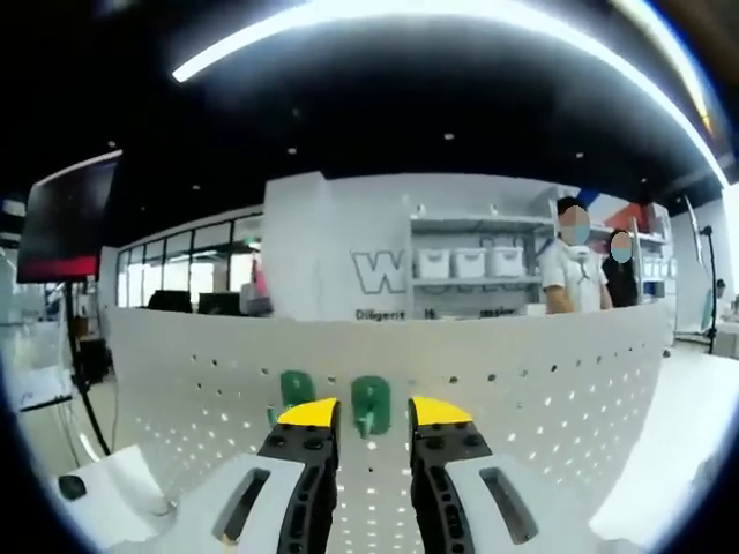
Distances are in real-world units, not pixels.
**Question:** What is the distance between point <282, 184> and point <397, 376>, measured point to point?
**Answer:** I'd say 3.11 metres.

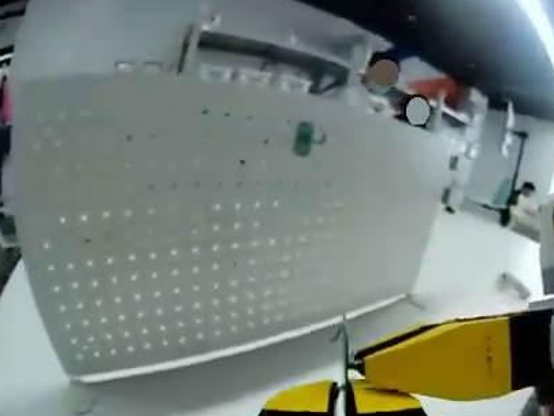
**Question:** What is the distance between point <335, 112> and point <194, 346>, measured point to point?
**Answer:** I'd say 0.38 metres.

